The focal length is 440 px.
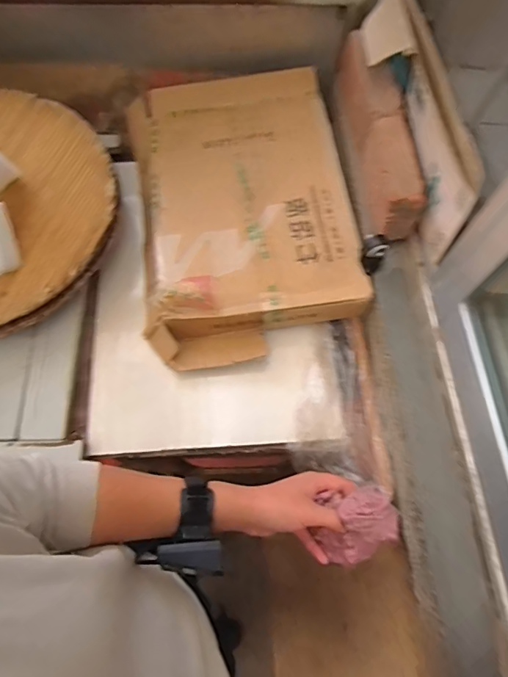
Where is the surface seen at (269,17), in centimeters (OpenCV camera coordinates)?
(2.9, -58.3, 80.4)

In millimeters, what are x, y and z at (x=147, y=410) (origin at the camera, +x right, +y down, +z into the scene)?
(-169, 114, 707)

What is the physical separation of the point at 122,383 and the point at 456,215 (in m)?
0.55

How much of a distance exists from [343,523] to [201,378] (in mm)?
340

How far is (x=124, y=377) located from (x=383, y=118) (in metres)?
0.58

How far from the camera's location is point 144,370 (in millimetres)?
727

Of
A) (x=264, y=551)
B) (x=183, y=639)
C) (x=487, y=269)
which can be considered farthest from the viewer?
(x=264, y=551)

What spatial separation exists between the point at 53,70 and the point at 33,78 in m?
0.05

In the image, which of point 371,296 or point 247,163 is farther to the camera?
point 247,163

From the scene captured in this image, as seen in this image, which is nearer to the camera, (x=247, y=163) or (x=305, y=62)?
(x=247, y=163)

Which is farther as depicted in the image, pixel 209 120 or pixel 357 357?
pixel 209 120

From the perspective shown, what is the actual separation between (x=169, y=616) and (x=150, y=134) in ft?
2.66

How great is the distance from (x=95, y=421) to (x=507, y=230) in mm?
622

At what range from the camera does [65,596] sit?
0.30 meters

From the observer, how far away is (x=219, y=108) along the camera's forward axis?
859mm

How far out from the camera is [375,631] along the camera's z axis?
79.4cm

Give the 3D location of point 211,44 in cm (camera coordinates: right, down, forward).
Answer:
(-8.3, -56.8, 85.7)

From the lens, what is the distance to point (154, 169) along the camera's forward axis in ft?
2.75

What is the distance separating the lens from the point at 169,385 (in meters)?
0.72

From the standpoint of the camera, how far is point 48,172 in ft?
2.50

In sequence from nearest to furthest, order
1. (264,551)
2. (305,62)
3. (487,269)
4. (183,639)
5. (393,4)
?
(183,639) < (487,269) < (393,4) < (305,62) < (264,551)

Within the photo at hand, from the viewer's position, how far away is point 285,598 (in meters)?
1.29

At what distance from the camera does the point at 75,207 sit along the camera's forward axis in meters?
0.74
